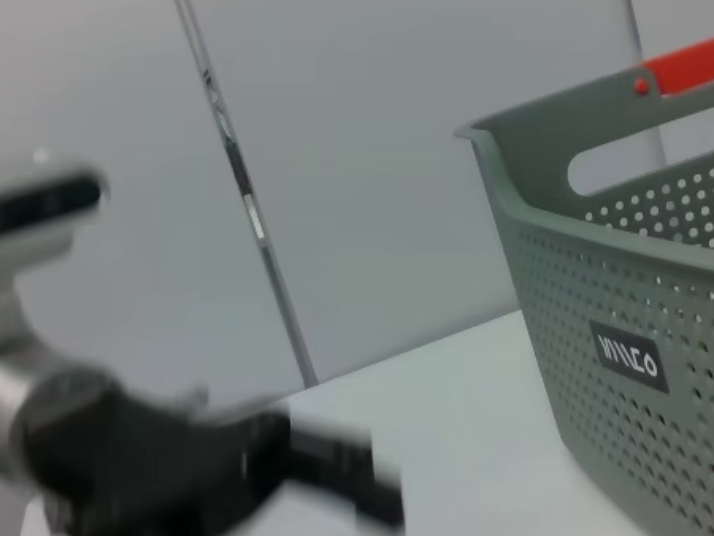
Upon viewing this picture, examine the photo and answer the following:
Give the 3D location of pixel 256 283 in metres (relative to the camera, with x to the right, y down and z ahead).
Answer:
(-0.083, 0.012, 0.791)

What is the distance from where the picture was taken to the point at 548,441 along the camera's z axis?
1.902ft

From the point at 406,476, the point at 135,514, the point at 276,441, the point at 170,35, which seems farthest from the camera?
the point at 170,35

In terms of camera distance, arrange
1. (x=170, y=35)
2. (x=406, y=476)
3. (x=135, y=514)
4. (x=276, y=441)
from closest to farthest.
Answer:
(x=135, y=514) < (x=276, y=441) < (x=406, y=476) < (x=170, y=35)

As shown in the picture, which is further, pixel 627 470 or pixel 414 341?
pixel 414 341

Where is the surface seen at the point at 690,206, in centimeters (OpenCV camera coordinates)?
(20.0, -3.7, 58.0)

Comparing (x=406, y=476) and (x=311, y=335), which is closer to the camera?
(x=406, y=476)

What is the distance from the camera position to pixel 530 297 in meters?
0.49

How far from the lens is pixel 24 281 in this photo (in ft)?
2.48

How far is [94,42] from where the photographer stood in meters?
0.73

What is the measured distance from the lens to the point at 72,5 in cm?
71.7

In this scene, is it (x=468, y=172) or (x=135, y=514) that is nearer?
(x=135, y=514)

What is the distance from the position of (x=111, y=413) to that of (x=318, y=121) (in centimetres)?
42.0

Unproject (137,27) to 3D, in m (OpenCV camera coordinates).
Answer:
(-0.167, -0.183, 0.730)

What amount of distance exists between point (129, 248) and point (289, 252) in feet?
0.42

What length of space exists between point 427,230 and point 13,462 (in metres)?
0.48

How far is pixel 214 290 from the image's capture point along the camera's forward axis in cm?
78.6

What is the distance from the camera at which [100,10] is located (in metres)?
0.72

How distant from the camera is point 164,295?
779 mm

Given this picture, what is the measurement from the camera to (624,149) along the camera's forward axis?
0.84 m

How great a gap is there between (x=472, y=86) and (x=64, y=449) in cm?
51.3

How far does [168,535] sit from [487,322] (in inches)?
19.35

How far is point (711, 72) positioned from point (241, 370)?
43.3 centimetres
